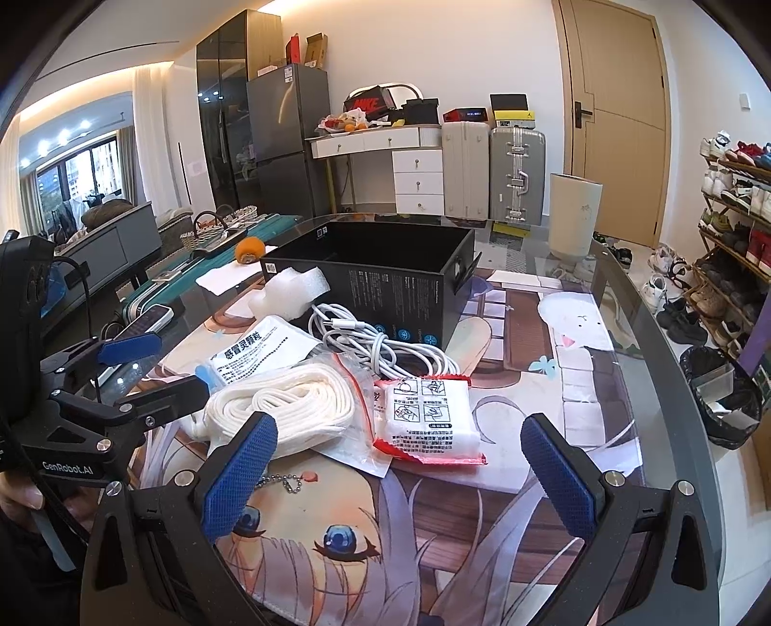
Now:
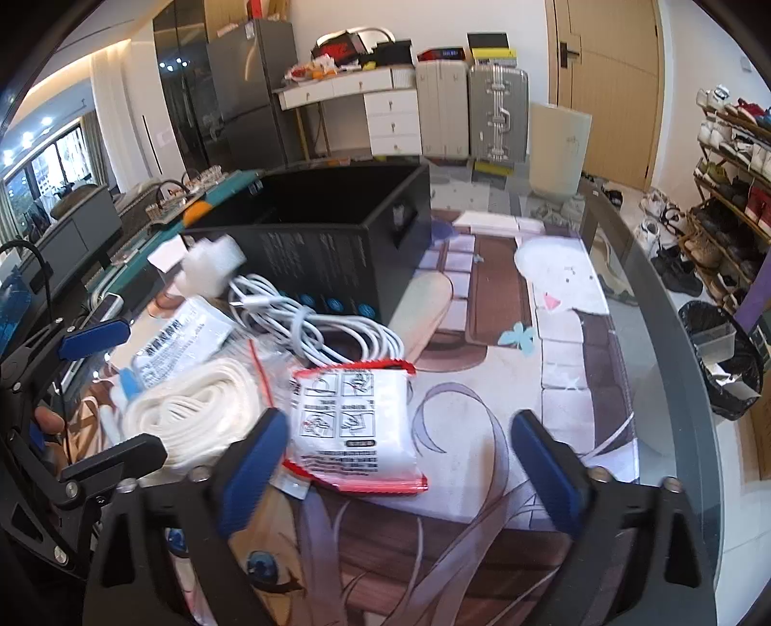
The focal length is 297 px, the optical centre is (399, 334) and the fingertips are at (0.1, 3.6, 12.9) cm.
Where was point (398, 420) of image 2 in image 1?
[466, 413]
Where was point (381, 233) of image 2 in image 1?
[448, 281]
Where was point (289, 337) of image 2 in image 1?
[367, 355]
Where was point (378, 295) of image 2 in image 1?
[442, 329]
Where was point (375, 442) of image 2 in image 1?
[451, 425]
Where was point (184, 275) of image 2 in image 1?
[263, 296]
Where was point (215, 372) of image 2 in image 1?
[312, 373]
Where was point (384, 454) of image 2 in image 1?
[458, 435]
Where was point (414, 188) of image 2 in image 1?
[465, 248]
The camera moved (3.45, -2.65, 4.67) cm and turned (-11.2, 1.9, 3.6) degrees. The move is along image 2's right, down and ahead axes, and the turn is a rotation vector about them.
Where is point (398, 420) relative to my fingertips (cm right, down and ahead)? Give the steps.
In image 1: (466, 413)
Lens distortion: small
With the camera's turn undone = (466, 413) rotated by (11.2, -1.9, -3.6) degrees = (457, 349)
Parallax in y = 349 - 420 = -71 px
Pixels from centre = 349 - 334 = 15 px
Depth = (focal length · move down - pixels from centre · move ahead) / parallax = (297 · (-2.65) - 15 · 4.67) / (-71) = (-787.05 - 70.05) / (-71) = -857.1 / (-71) = 12.1 cm
Right of the camera = (x - centre x) · depth / focal length = (398 - 399) · 12.1 / 297 = 0.0 cm
Down from the camera = (y - centre y) · depth / focal length = (420 - 334) · 12.1 / 297 = 3.5 cm
From the fingertips = (right, down, depth) - fingertips = (0.0, 3.5, 12.1) - (0.1, 3.6, 12.9) = (-0.1, -0.1, -0.8) cm
Between the fingers? yes
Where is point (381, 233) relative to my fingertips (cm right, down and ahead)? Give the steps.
In image 1: (448, 281)
Lens distortion: small
With the camera's turn undone = (448, 281) rotated by (11.2, -1.9, -3.6) degrees = (435, 216)
Parallax in x = 435 - 381 = 54 px
Pixels from centre = 435 - 399 = 36 px
Depth = (focal length · move right - pixels from centre · move ahead) / parallax = (297 · 3.45 - 36 · 4.67) / 54 = (1024.65 - 168.12) / 54 = 856.53 / 54 = 15.9 cm
Right of the camera ≈ -1.0 cm
Down from the camera ≈ -5.6 cm
From the fingertips = (right, down, depth) - fingertips = (-1.0, -5.6, 15.9) - (0.1, 3.6, 12.9) = (-1.1, -9.2, 3.0) cm
Between the fingers? no
